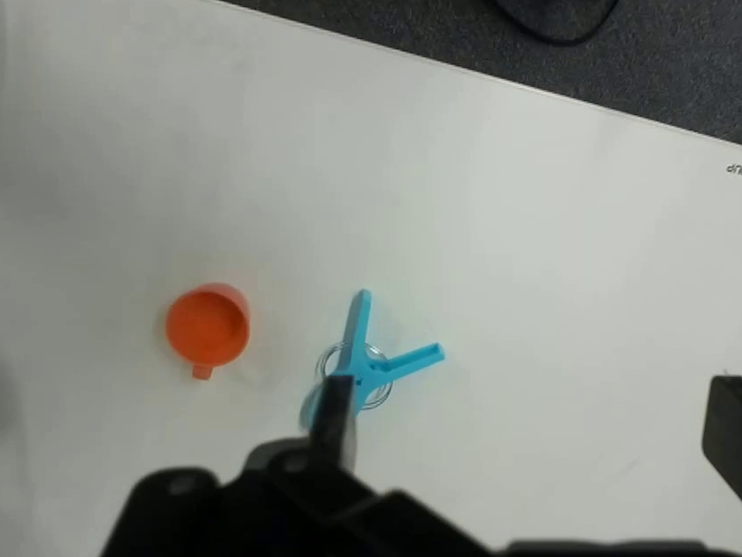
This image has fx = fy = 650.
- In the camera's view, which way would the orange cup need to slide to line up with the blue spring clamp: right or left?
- Right.
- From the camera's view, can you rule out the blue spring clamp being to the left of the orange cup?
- Yes.
